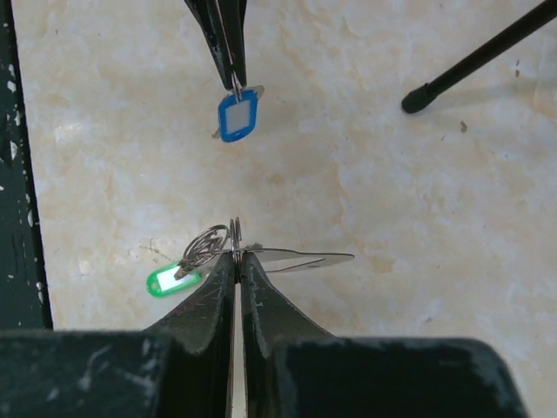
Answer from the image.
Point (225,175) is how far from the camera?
Around 32.5 cm.

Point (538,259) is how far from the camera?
Around 33.0 cm.

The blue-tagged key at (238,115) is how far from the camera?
Around 19.5 cm.

